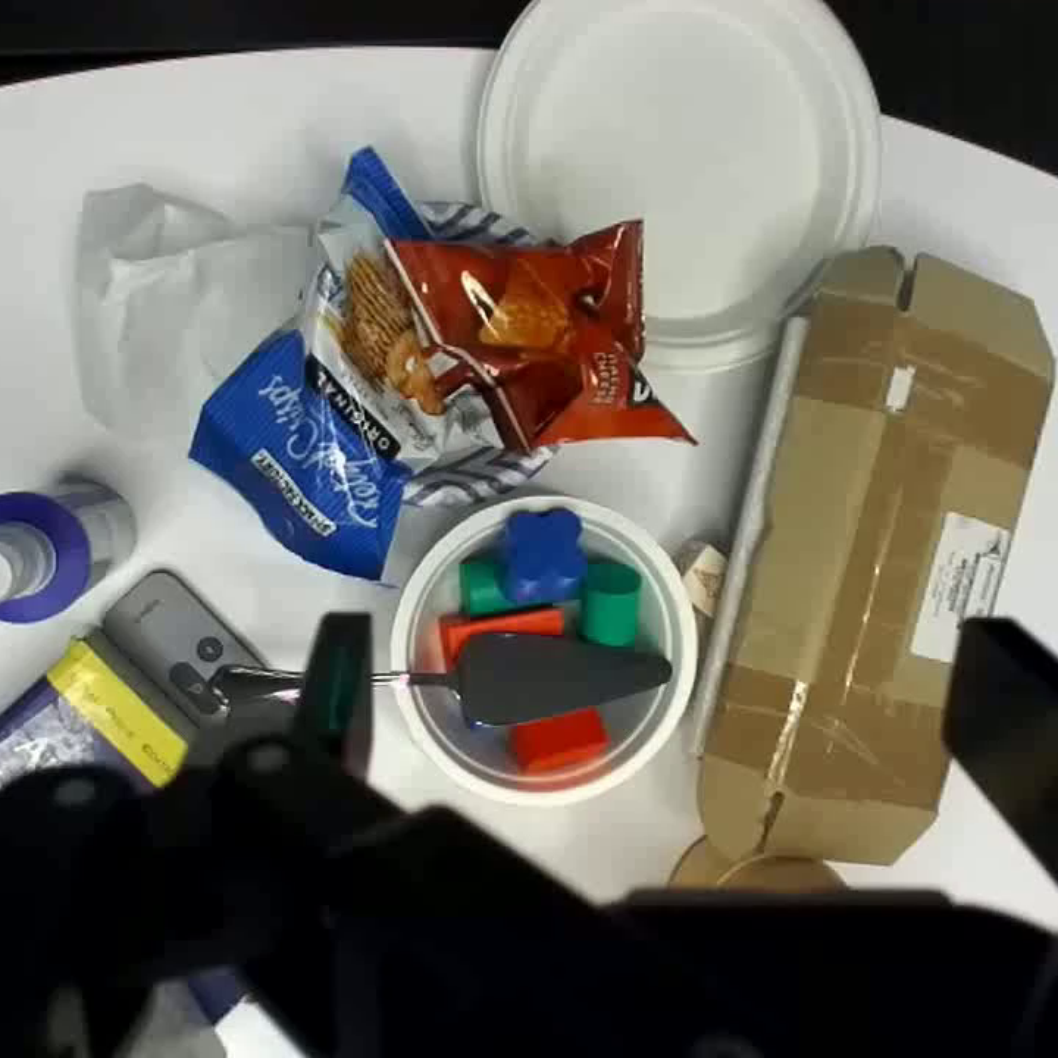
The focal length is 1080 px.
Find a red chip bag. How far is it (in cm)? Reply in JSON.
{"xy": [528, 306], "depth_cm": 48.0}
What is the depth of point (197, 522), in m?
0.554
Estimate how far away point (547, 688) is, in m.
0.535
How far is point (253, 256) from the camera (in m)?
0.525
